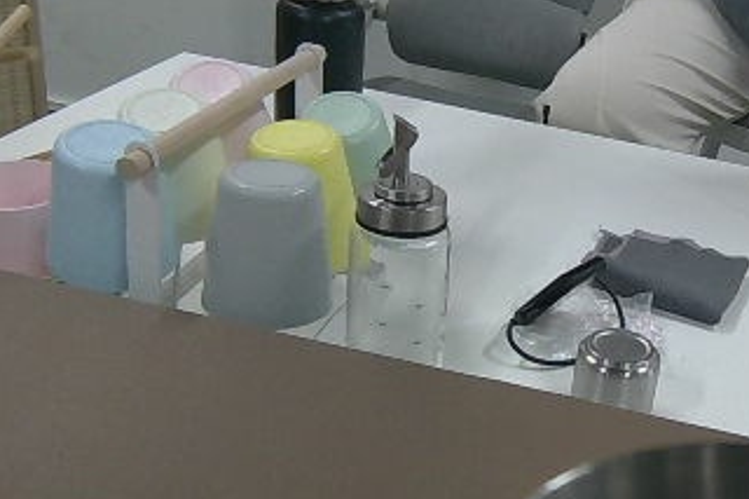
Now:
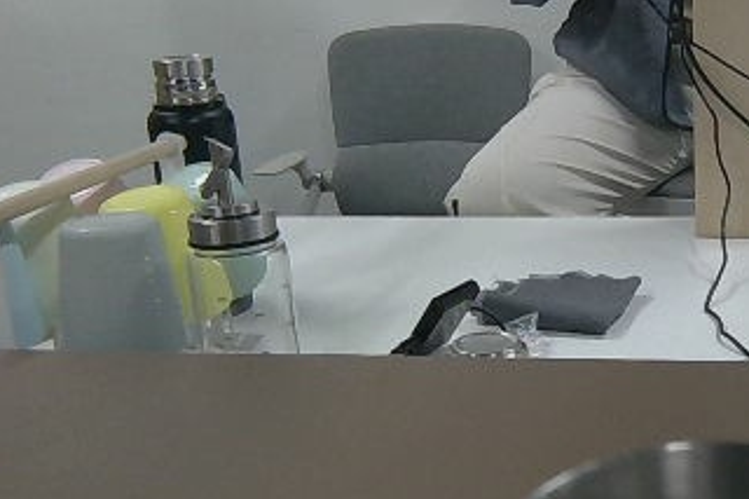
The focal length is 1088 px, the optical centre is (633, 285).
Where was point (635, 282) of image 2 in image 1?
[744, 263]
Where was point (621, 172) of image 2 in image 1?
[715, 100]
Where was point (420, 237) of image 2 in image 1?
[515, 151]
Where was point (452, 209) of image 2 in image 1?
[543, 115]
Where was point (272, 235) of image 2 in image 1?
[441, 225]
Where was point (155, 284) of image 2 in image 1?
[311, 252]
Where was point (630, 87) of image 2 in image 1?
[743, 10]
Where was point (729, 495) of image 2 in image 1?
moved
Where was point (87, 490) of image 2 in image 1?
out of view
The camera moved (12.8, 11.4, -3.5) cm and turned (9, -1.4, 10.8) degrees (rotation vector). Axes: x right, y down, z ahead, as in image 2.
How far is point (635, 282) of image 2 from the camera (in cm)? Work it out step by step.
Match in image 1: (744, 263)
Lens distortion: small
Without the rotation = (744, 263) rotated by (-9, 1.4, -10.8) degrees = (782, 411)
Shift in x = 782 - 635 = 147 px
Pixels from centre = 782 - 633 = 149 px
Depth = (focal length * move right - pixels from centre * move ahead) / shift = (1088 * 12.8 - 149 * (-3.5)) / 147 = (13926.4 - (-521.5)) / 147 = 14447.9 / 147 = 98.3 cm
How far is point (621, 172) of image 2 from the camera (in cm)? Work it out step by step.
Match in image 1: (715, 100)
Lens distortion: small
Without the rotation = (715, 100) rotated by (-9, 1.4, -10.8) degrees = (721, 257)
Shift in x = 721 - 621 = 100 px
Pixels from centre = 721 - 633 = 88 px
Depth = (focal length * move right - pixels from centre * move ahead) / shift = (1088 * 12.8 - 88 * (-3.5)) / 100 = (13926.4 - (-308)) / 100 = 14234.4 / 100 = 142.3 cm
